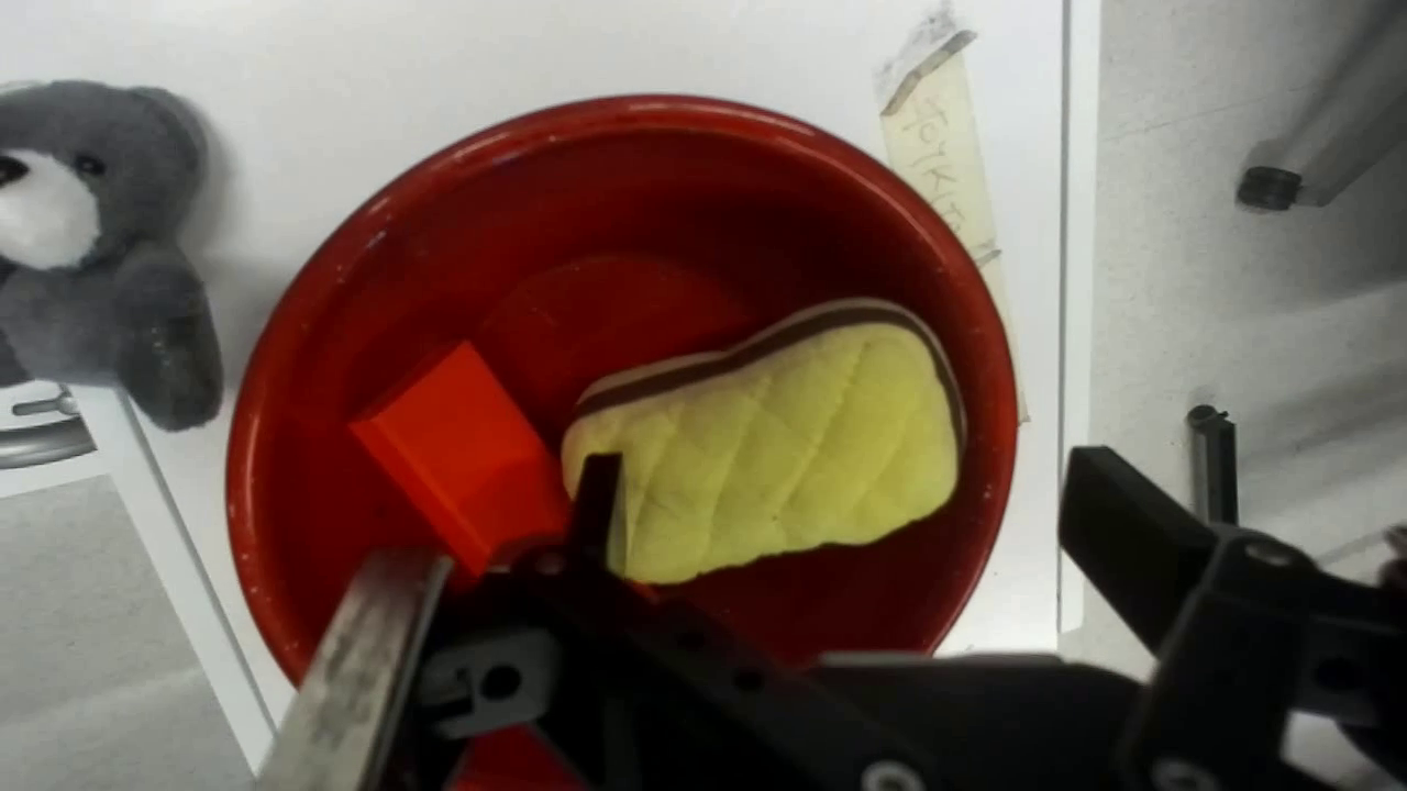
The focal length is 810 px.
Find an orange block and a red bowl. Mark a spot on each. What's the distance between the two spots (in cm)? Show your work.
Orange block: at (467, 450), depth ≈ 17.6 cm
Red bowl: at (649, 187), depth ≈ 16.9 cm
Difference across the image ≈ 6.9 cm
Depth difference = 17.6 − 16.9 = 0.7 cm
Straight-line distance = √(difference across the image² + depth difference²) = √(6.9² + 0.7²) = 6.9 cm
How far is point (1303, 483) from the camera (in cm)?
145.1
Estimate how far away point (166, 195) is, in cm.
15.6
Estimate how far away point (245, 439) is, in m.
0.14
